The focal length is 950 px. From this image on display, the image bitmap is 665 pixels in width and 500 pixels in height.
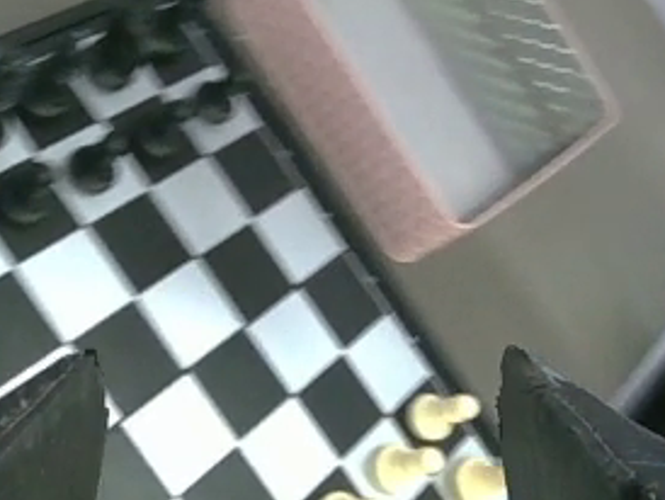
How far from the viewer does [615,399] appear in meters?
0.554

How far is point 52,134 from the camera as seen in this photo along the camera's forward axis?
38.6cm

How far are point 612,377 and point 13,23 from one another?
0.380m

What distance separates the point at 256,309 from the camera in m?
0.413

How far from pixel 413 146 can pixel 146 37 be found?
0.175 meters

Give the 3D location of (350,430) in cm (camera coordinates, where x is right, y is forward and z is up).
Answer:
(0.8, 42.0, -8.0)

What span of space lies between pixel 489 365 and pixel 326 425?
5.00 inches

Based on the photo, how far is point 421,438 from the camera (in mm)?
439

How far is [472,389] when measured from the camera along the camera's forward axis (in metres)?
0.483

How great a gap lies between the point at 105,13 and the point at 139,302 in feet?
0.449

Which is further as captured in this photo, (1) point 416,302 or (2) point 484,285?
(2) point 484,285

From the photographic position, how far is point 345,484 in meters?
0.409

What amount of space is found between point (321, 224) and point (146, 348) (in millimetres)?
113

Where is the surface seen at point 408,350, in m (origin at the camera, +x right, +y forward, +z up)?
(0.036, 0.455, -0.048)

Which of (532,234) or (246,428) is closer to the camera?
(246,428)

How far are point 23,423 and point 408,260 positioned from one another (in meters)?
0.394

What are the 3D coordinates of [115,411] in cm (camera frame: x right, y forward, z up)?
(-8.4, 36.1, -6.2)

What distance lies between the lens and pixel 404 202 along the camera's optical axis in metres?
0.471

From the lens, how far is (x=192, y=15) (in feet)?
1.477

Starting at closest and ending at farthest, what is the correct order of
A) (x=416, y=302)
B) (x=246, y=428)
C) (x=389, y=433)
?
(x=246, y=428) < (x=389, y=433) < (x=416, y=302)

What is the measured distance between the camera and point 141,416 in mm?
367

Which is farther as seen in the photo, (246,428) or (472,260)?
(472,260)

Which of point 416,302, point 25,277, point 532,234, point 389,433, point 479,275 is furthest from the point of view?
point 532,234
